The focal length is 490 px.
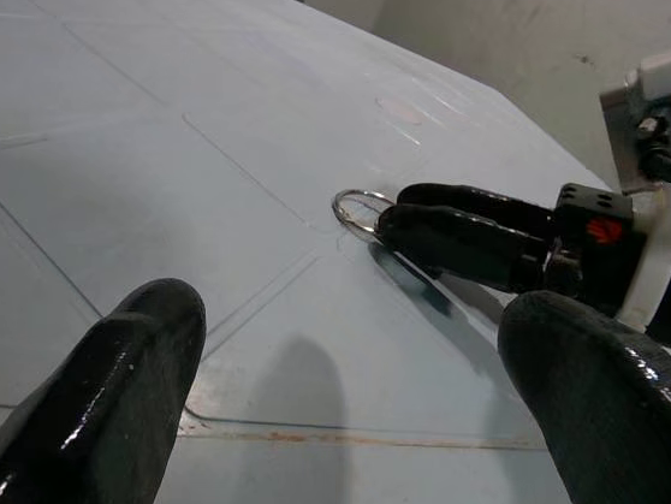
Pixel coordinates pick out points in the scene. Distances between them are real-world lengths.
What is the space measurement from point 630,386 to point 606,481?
0.050 feet

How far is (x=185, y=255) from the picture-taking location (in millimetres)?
172

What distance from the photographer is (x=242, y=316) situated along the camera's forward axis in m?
0.160

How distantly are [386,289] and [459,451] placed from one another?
7.8cm

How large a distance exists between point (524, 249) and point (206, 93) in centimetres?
21.1

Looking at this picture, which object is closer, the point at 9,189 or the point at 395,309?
the point at 9,189

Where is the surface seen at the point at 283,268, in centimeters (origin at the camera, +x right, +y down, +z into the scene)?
(-2.1, 0.7, 19.3)

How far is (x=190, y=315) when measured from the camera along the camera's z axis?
0.298ft

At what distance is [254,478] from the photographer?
0.117m

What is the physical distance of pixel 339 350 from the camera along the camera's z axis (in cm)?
16.9

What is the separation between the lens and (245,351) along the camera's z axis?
14.9cm

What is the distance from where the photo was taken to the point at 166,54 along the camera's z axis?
0.327 m

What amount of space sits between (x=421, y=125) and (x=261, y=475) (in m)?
0.409

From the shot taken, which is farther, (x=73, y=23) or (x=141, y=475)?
(x=73, y=23)

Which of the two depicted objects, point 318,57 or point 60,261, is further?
point 318,57

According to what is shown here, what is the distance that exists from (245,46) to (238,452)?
1.276ft

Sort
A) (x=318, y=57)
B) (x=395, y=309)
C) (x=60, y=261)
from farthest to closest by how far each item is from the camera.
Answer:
(x=318, y=57), (x=395, y=309), (x=60, y=261)

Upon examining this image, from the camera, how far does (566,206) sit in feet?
0.688

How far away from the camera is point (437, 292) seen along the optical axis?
23.1 cm

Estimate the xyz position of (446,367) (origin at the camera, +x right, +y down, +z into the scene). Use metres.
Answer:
(0.043, 0.045, 0.188)

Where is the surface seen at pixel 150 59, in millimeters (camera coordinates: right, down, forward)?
(-118, -123, 308)

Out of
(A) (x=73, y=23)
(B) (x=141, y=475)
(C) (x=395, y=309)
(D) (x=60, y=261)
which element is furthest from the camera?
(A) (x=73, y=23)

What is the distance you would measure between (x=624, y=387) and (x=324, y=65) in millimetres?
478
